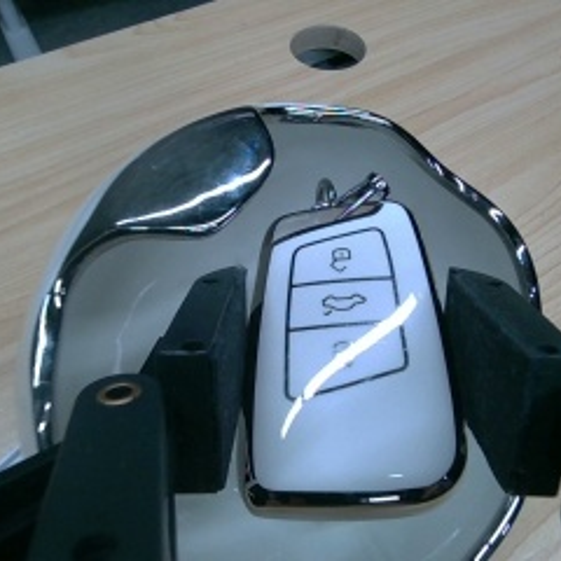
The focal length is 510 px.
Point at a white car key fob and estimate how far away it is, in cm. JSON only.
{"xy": [354, 435], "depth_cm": 9.1}
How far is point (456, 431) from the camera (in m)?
0.090
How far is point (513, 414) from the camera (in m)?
0.078
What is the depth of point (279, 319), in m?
0.114
